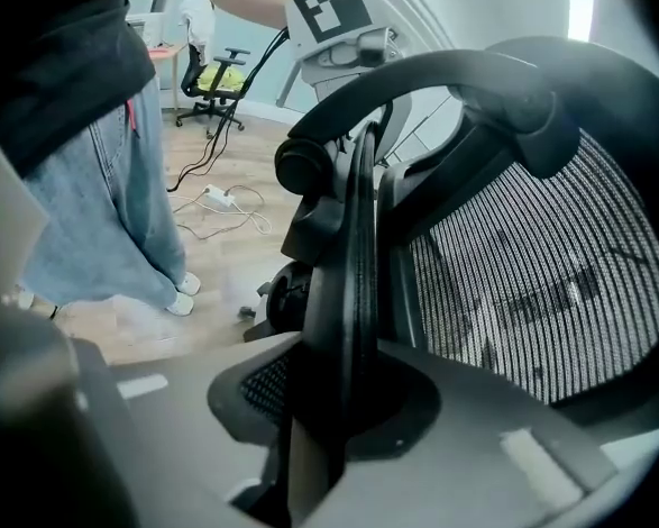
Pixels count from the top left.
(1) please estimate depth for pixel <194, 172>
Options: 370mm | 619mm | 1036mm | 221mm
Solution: 1036mm
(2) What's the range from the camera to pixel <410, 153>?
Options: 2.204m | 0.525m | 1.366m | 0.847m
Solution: 2.204m
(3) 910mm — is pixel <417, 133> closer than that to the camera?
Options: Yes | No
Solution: No
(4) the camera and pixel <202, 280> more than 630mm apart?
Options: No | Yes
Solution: Yes
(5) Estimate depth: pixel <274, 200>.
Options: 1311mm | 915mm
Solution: 1311mm
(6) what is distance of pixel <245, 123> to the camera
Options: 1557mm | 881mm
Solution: 1557mm
